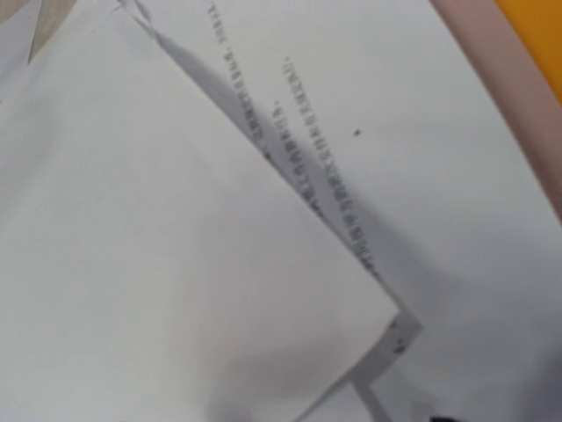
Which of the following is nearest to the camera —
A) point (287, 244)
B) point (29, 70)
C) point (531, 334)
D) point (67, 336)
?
point (531, 334)

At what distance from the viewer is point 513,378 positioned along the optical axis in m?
0.093

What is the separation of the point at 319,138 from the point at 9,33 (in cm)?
31.6

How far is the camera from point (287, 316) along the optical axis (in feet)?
0.385

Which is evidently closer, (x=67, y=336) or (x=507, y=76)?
(x=507, y=76)

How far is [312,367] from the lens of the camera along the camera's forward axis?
0.364 feet

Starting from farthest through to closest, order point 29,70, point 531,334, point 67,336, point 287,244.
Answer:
point 29,70, point 67,336, point 287,244, point 531,334

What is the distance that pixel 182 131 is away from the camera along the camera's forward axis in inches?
5.88

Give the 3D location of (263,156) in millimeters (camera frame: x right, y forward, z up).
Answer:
(-4, 135, 17)

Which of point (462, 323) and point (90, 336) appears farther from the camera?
point (90, 336)

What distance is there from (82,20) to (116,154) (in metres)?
0.084

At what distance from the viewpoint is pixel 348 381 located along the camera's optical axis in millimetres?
108

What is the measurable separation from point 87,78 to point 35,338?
4.38 inches

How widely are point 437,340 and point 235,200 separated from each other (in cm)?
6.9

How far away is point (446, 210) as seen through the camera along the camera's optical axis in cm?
10.7

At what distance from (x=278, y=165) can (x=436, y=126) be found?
4.7 centimetres

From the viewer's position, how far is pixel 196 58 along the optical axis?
156 mm

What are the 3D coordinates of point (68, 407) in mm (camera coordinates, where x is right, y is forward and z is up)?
(-74, 143, -70)

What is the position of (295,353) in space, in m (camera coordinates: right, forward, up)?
(0.005, 0.114, -0.037)

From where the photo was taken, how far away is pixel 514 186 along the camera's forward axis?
0.099m

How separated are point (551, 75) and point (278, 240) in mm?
86

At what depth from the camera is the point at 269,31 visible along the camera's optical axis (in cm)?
14.3

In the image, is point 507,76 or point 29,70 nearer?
point 507,76
